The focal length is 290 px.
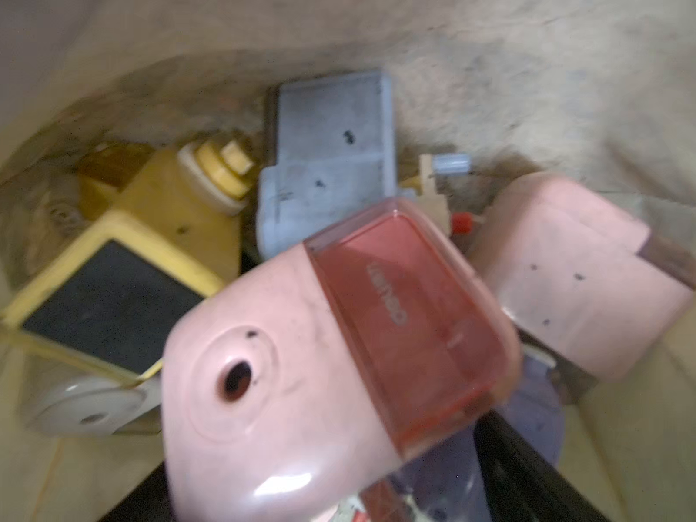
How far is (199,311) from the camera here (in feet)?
0.25

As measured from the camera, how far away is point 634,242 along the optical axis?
10.4 centimetres

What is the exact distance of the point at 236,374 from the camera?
0.228 feet

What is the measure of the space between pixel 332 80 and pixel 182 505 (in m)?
0.13

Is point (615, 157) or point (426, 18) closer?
point (426, 18)

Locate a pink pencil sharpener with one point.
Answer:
(301, 362)

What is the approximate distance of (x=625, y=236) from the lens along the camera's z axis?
10.5 cm

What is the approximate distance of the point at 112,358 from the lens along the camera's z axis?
3.96 inches

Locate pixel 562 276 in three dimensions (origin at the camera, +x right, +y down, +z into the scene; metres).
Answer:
(0.084, 0.006, 0.113)

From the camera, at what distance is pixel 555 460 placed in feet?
0.35

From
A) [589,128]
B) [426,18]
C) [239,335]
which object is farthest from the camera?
[589,128]

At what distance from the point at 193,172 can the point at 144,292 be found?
45mm

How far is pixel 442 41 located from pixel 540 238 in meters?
0.08

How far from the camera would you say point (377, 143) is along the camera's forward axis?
106mm

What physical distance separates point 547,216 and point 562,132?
38mm

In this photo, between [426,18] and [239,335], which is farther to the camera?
[426,18]

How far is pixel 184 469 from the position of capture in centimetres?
6.4

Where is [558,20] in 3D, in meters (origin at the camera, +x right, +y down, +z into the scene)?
(0.063, -0.067, 0.086)

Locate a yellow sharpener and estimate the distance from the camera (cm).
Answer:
(155, 234), 8.8 cm
